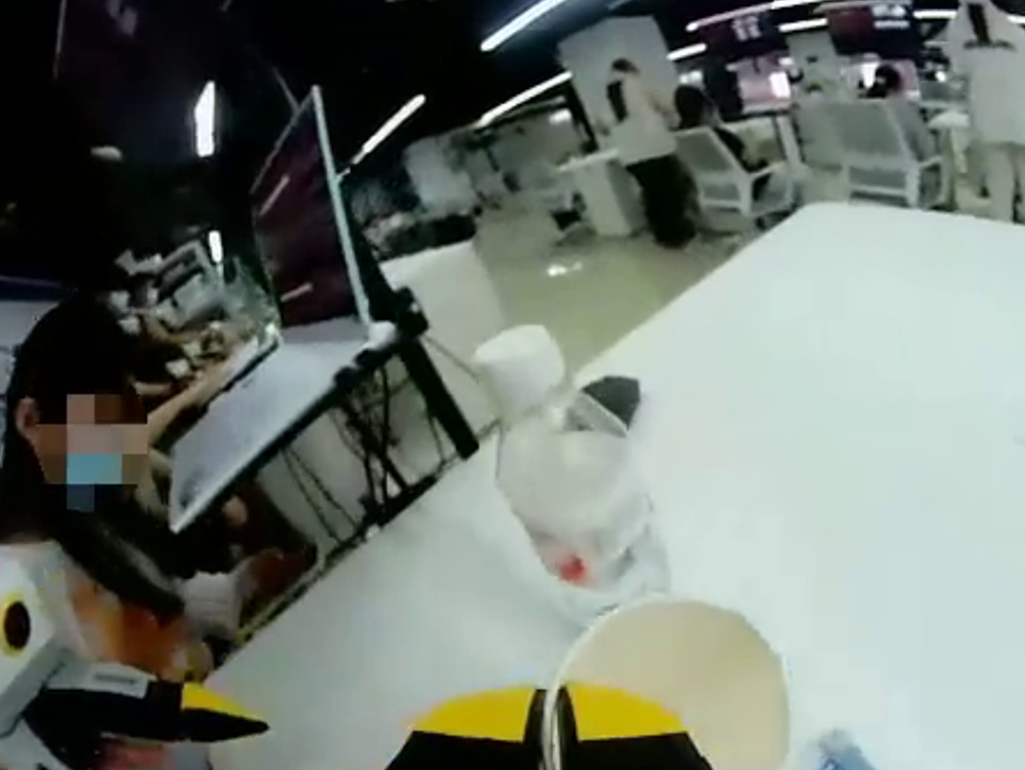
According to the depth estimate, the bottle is 18.6 cm from the camera.
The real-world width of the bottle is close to 5.9 cm.
